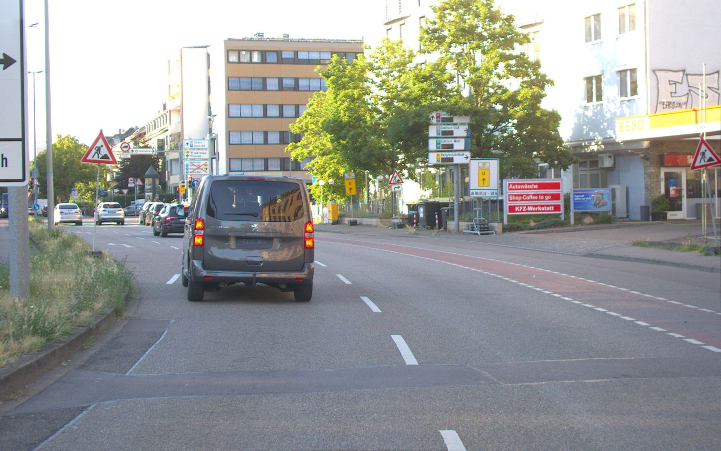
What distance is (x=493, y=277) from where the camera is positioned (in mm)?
24361

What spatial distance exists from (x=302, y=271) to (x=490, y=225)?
34.5m

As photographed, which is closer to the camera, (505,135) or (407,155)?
(505,135)

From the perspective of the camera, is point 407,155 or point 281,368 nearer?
point 281,368

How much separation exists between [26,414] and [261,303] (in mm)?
9294

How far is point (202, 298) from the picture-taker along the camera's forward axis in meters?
18.7

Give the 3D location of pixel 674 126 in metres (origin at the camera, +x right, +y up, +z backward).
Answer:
(12.39, 3.68, -50.26)

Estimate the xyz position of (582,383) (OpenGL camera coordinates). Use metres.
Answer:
(1.88, -1.35, -10.78)

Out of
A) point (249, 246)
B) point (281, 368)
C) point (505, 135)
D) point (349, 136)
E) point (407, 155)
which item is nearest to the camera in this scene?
point (281, 368)

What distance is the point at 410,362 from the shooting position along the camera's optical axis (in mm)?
11836

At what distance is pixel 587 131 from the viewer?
6023cm

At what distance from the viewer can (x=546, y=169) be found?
2160 inches

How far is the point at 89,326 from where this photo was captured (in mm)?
13376

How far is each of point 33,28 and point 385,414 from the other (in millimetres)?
5531

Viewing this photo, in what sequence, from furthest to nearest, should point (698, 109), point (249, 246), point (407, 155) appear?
point (407, 155) > point (698, 109) > point (249, 246)

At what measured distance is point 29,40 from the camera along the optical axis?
40.1ft

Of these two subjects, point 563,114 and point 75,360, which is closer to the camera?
point 75,360

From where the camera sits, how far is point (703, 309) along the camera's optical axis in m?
17.8

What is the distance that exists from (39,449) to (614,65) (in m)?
52.2

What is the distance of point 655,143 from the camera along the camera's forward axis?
2134 inches

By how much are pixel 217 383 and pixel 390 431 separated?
245 centimetres

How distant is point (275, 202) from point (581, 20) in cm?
4468

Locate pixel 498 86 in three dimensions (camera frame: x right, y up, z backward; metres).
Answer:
(6.36, 6.06, -58.34)
